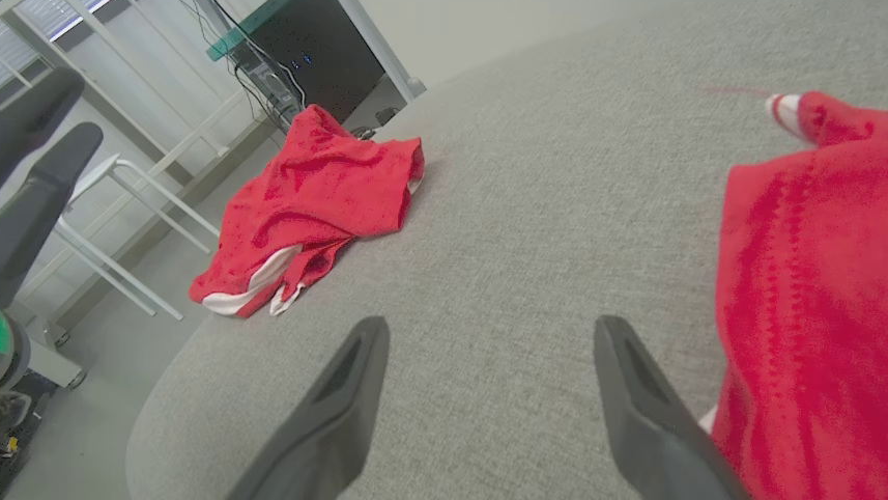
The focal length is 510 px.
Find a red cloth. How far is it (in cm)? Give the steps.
Position in the image: (327, 197)
Edges: (236, 315), (371, 142)
Span in the image = sqrt((371 - 236)**2 + (315 - 142)**2) = 219 px
Actual span ~ 15.6 cm
Depth = focal length * actual span / span in the image = 510 * 15.6 / 219 = 36.3 cm
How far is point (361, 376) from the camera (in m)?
0.090
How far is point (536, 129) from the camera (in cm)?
30.5
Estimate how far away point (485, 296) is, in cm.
22.0
